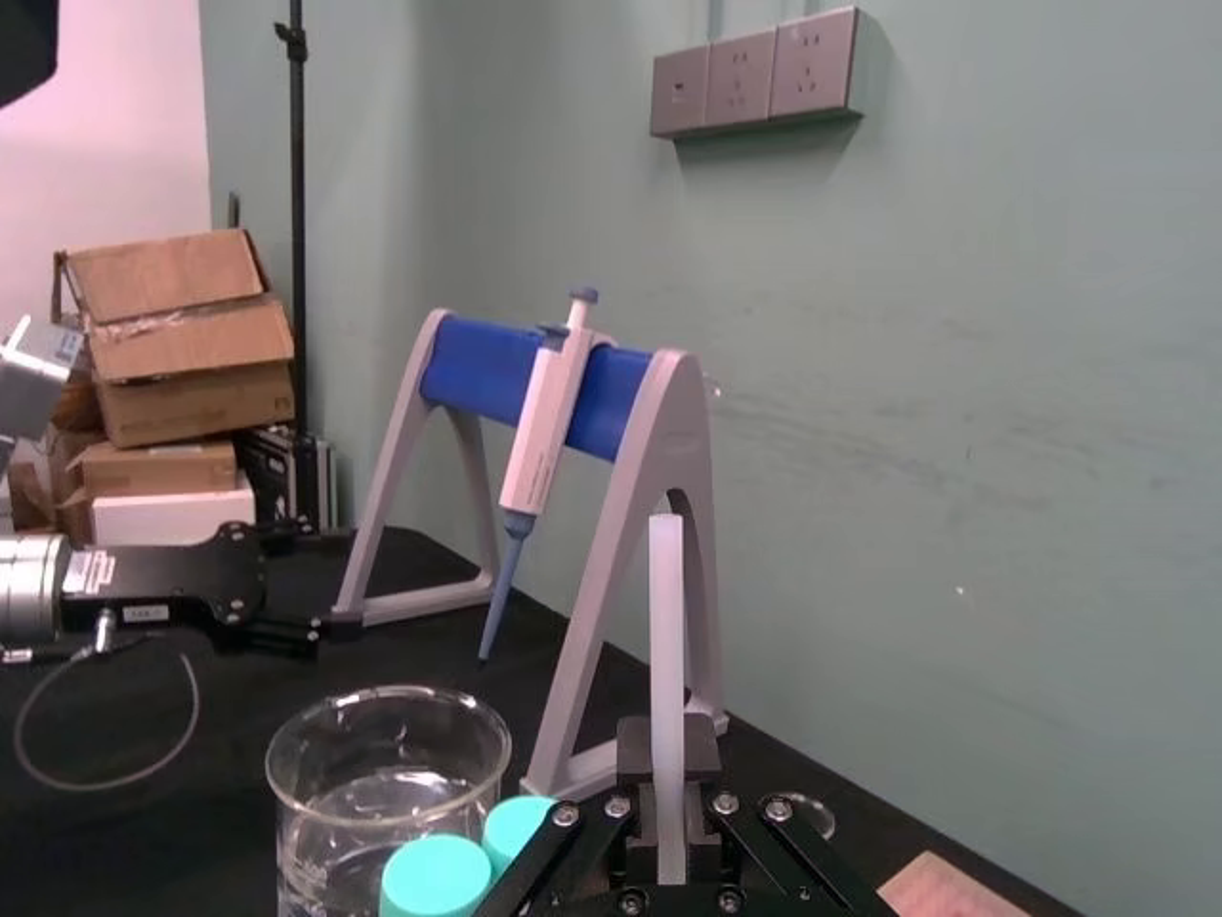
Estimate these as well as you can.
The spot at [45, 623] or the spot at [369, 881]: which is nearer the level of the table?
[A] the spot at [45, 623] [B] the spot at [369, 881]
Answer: B
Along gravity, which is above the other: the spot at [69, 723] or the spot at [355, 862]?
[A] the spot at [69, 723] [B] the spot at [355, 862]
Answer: B
